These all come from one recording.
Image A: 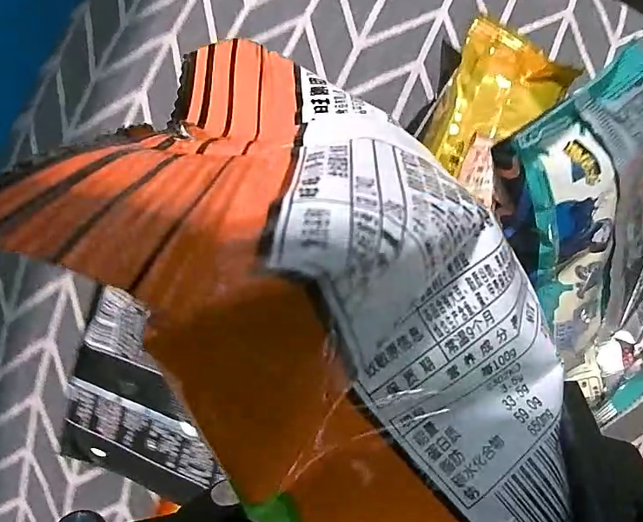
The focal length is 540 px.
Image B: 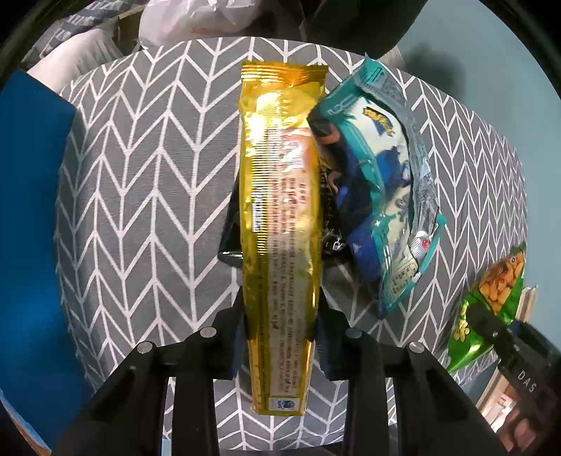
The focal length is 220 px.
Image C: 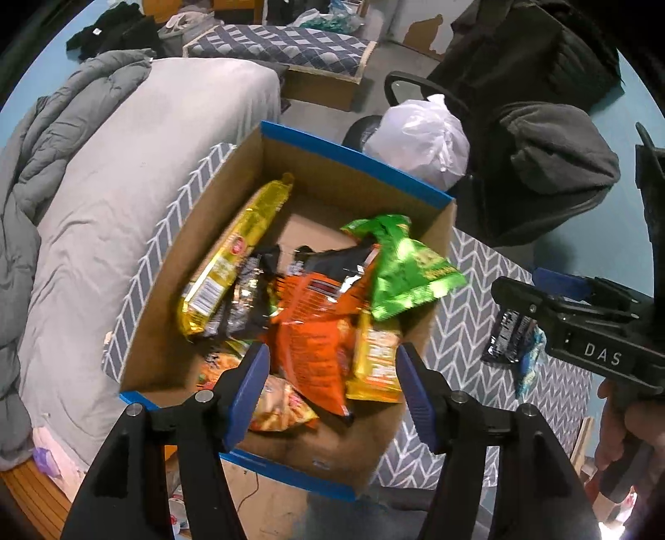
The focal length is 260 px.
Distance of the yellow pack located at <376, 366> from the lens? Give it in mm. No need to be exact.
191 millimetres
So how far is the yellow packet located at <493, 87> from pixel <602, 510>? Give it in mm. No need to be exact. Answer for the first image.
134 millimetres
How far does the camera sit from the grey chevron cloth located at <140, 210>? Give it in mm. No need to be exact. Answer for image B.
96 millimetres
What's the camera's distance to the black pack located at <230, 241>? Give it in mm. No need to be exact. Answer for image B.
100 millimetres
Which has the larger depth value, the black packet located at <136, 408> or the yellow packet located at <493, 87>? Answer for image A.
The black packet
